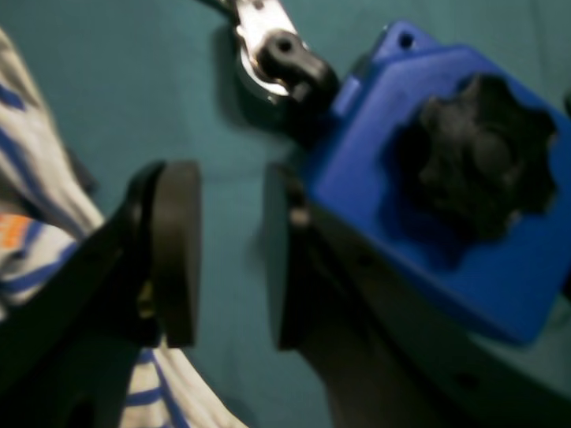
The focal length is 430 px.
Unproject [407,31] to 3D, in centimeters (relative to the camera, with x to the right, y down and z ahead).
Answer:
(5.4, -8.3, 20.5)

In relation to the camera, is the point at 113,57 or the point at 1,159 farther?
the point at 113,57

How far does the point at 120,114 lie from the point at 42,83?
0.033 m

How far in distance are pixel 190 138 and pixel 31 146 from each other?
0.223 ft

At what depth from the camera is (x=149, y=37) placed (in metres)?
0.184

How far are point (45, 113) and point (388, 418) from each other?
14.3 cm

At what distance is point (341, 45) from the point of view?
217 millimetres

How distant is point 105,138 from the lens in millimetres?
176

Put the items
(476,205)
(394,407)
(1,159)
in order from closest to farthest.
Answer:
1. (394,407)
2. (1,159)
3. (476,205)

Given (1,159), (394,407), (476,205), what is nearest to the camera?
(394,407)

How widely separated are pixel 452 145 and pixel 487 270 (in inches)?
2.39

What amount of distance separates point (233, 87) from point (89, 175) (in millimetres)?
76

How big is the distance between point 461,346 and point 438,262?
13.3cm

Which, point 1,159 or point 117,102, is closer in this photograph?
point 1,159

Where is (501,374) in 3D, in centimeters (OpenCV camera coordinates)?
(2.7, 2.1, 5.9)

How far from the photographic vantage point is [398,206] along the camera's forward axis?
187mm

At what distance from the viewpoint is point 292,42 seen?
180 mm

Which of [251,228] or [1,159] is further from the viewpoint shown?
[251,228]

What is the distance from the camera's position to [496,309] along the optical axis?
0.198m

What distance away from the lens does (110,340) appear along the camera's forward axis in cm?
7.5

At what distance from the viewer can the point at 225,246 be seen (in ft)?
0.646

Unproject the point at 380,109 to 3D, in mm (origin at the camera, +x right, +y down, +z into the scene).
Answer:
(38, -43, 187)

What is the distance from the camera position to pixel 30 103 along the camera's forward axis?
0.141 metres
